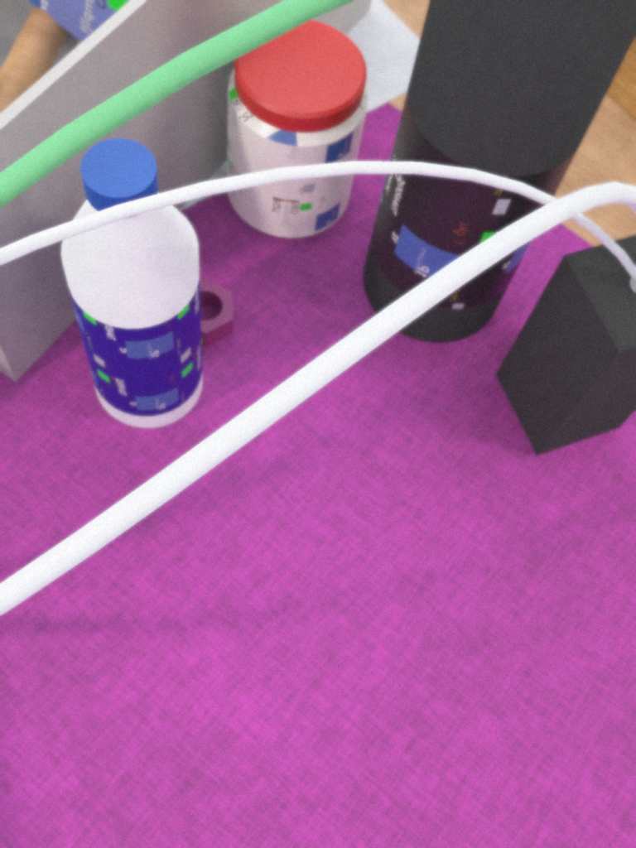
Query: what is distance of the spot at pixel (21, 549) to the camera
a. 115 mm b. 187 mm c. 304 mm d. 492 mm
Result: d. 492 mm
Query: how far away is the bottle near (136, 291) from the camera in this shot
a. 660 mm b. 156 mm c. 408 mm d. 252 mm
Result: c. 408 mm
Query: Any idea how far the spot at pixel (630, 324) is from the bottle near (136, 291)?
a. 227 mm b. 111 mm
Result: a. 227 mm
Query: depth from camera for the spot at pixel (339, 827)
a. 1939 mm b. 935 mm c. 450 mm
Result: c. 450 mm
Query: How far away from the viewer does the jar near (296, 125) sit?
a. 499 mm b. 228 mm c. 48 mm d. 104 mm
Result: a. 499 mm
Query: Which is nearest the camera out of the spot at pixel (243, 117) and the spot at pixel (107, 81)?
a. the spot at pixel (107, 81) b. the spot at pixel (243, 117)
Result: a. the spot at pixel (107, 81)
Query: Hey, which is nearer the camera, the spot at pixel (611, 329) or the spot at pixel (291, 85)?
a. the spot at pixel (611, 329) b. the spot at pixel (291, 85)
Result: a. the spot at pixel (611, 329)
